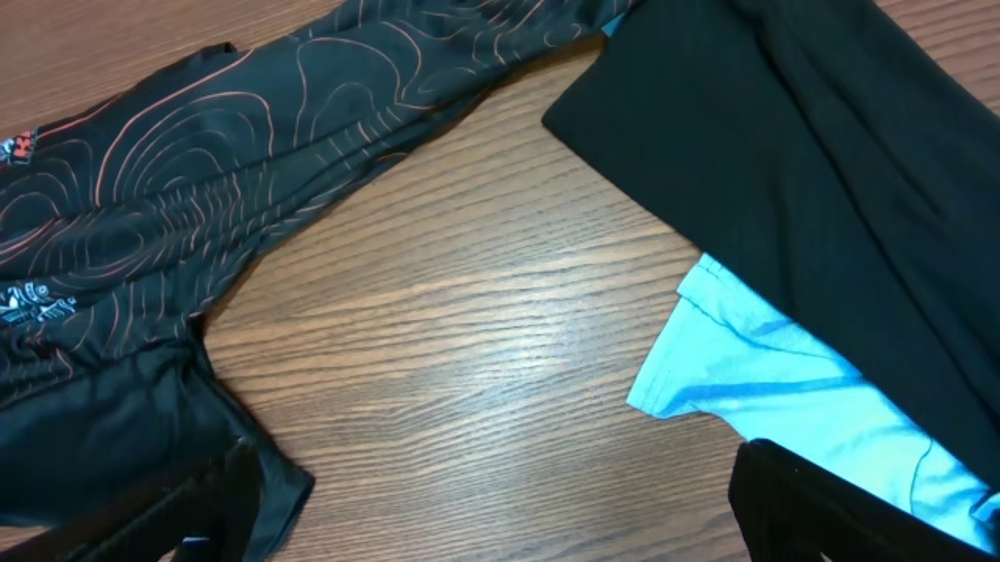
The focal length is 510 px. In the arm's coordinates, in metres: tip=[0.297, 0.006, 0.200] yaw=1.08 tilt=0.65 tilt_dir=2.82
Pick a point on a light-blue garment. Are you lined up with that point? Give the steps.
Light-blue garment: at (738, 366)
Going straight down, the gripper lands at: (542, 412)
Error right in the picture: about 0.112 m
Error up in the picture: about 0.027 m
Picture right, in the arm's axes = (cos(yaw), sin(yaw)) = (cos(1.08), sin(1.08)) = (0.471, 0.882)
Picture up, in the arm's axes = (-sin(yaw), cos(yaw)) = (-0.882, 0.471)
Move = error right * picture right + error up * picture up = 0.112 * (0.471, 0.882) + 0.027 * (-0.882, 0.471) = (0.029, 0.112) m
Target = tip + move = (0.297, 0.006) + (0.029, 0.112) = (0.326, 0.118) m
Distance to move = sqrt(0.029^2 + 0.112^2) = 0.116 m
Lined up (within 0.02 m)? 0.116 >= 0.02, so no
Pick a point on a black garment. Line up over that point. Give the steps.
Black garment: at (766, 111)
Going straight down, the gripper lands at: (542, 412)
Error right in the picture: about 0.137 m
Error up in the picture: about 0.176 m
Picture right, in the arm's axes = (cos(yaw), sin(yaw)) = (cos(1.08), sin(1.08)) = (0.471, 0.882)
Picture up, in the arm's axes = (-sin(yaw), cos(yaw)) = (-0.882, 0.471)
Move = error right * picture right + error up * picture up = 0.137 * (0.471, 0.882) + 0.176 * (-0.882, 0.471) = (-0.091, 0.204) m
Target = tip + move = (0.297, 0.006) + (-0.091, 0.204) = (0.206, 0.210) m
Distance to move = sqrt((-0.091)^2 + 0.204^2) = 0.223 m
Lined up already (within 0.02 m)? 0.223 >= 0.02, so no
